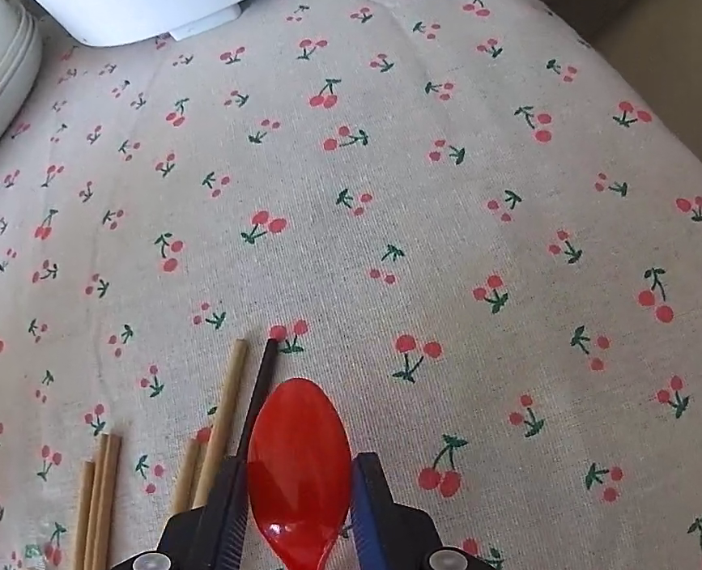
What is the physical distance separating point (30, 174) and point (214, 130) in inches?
4.92

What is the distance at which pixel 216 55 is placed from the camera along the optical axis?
0.766 ft

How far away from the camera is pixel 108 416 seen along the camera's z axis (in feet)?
0.55

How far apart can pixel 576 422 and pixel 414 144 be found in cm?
11.2

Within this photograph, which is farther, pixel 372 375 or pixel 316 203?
pixel 316 203

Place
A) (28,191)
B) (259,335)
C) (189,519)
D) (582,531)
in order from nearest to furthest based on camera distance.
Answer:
(189,519) < (582,531) < (259,335) < (28,191)

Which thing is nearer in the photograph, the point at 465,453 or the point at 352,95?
the point at 465,453

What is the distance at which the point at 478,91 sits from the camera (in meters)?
0.18

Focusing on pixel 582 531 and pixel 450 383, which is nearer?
pixel 582 531

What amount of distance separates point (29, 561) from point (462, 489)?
172 millimetres

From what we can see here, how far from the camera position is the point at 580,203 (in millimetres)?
157

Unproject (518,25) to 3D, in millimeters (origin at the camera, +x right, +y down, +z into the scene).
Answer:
(77, -118, 196)

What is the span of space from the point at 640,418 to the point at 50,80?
1.217 ft

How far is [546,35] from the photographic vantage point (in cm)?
19.0

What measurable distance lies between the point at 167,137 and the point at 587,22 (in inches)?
21.70

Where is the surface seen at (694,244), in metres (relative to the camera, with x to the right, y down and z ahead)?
(0.117, -0.017, 0.140)

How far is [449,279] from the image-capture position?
15.7 centimetres

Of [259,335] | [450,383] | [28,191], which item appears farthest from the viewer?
[28,191]

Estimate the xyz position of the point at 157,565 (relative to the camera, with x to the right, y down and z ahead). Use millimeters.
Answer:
(-33, 48, 72)

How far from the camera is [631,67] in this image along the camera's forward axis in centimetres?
53.4

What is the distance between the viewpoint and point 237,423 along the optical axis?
0.505ft

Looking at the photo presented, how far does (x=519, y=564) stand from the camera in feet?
0.38

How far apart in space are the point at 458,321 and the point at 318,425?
56 mm
